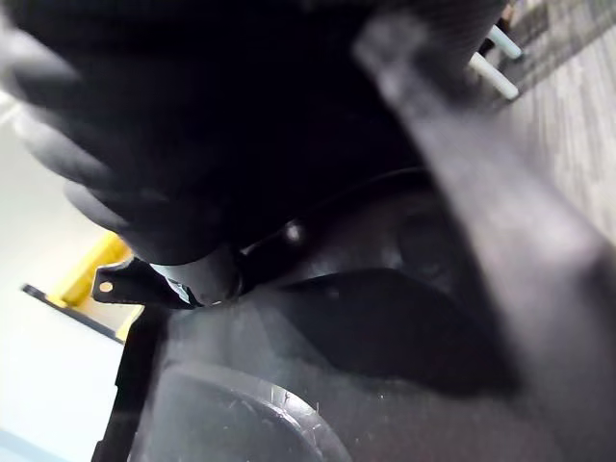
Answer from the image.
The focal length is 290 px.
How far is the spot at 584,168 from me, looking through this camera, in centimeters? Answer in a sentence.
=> The estimated depth of the spot at 584,168 from the camera is 81.3 cm.
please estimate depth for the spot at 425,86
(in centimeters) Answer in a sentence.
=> From the viewpoint of this photo, the spot at 425,86 is 10.0 cm away.
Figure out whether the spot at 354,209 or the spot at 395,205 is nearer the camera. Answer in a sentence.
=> From the camera's viewpoint, the closer of the spot at 395,205 and the spot at 354,209 is the spot at 395,205.
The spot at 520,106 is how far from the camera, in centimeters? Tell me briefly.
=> The depth of the spot at 520,106 is 119.3 cm.
